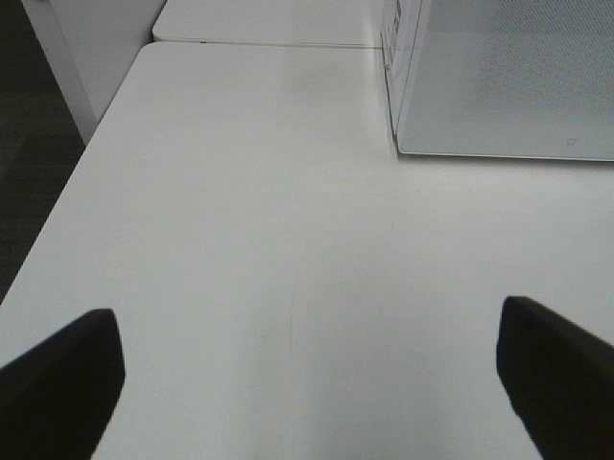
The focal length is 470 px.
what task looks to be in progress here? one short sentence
No task is clearly under way, as the gripper isn't holding anything and the white surface is bare.
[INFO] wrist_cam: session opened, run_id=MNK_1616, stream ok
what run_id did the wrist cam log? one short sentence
The logged run_id is MNK_1616.
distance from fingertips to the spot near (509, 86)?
Distance is 410mm.
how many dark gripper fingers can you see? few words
two fingers
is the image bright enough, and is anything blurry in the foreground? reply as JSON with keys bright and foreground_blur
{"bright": true, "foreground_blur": true}
